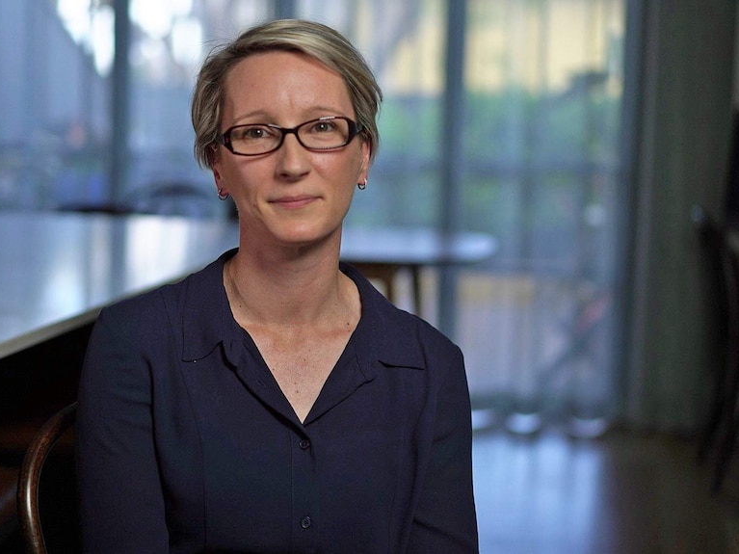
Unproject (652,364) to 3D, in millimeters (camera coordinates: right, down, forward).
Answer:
(1202, 372, 4606)

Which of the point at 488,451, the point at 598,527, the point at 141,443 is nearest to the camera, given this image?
the point at 141,443

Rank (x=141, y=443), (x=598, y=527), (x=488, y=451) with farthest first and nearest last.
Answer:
1. (x=488, y=451)
2. (x=598, y=527)
3. (x=141, y=443)

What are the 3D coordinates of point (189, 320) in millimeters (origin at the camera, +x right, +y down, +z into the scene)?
(-223, 54, 1333)

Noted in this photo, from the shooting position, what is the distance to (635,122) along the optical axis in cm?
455

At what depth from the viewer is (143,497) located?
1250mm

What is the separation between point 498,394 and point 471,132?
3.74ft

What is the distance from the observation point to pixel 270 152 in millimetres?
1295

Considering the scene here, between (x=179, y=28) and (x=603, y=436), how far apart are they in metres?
2.55

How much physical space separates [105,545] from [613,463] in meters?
3.21

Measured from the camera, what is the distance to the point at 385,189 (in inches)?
188

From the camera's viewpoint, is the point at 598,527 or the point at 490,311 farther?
the point at 490,311

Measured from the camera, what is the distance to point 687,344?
4.57m

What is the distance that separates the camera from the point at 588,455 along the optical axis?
4277mm

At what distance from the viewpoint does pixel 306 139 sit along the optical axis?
1302mm

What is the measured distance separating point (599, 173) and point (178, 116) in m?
1.87

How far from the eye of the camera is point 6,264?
242 cm

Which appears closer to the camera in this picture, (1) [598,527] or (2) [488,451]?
(1) [598,527]

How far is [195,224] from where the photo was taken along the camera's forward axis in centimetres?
368

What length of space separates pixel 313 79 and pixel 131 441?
478 mm

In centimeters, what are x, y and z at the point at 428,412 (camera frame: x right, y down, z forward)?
(7, 17, 135)

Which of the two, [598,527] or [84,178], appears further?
[84,178]

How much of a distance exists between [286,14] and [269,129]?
3.53 meters
